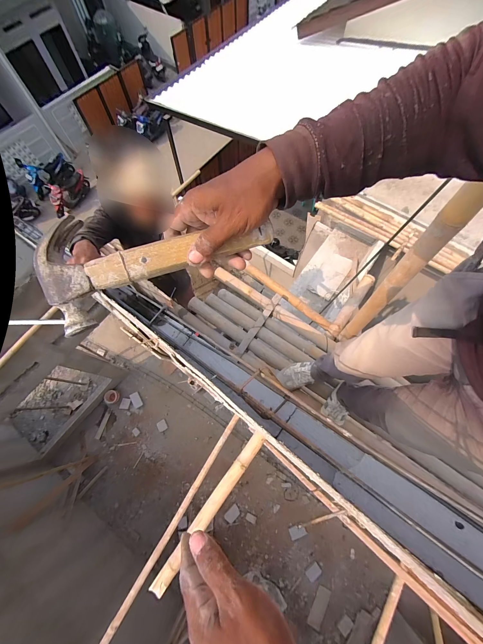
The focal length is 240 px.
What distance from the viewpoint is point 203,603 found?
213 millimetres

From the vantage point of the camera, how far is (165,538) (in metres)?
1.74

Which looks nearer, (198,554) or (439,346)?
(198,554)

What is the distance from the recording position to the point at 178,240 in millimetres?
267

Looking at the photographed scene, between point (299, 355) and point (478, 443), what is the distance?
2.463 feet

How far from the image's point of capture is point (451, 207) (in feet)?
1.61

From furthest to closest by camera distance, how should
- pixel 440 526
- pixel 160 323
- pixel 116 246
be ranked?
pixel 116 246, pixel 160 323, pixel 440 526

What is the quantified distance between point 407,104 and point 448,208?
0.38 metres

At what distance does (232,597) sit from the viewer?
0.641 ft

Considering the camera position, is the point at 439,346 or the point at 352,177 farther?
the point at 439,346

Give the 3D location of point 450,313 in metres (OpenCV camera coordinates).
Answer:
(0.361, -0.015, 0.420)

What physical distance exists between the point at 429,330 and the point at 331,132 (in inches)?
14.84

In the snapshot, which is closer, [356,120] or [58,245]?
[356,120]

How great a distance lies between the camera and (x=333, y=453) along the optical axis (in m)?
0.42

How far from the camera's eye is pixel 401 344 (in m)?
0.50

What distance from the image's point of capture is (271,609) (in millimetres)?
198

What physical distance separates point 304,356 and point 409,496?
2.683ft

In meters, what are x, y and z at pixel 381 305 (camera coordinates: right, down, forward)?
(0.477, -0.055, 0.830)

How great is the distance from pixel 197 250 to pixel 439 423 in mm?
592

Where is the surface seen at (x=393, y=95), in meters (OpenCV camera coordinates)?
(0.140, -0.209, 0.224)

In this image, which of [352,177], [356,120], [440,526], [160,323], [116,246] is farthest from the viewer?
[116,246]

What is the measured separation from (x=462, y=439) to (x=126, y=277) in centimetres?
63.3

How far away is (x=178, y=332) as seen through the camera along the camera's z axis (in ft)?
2.32
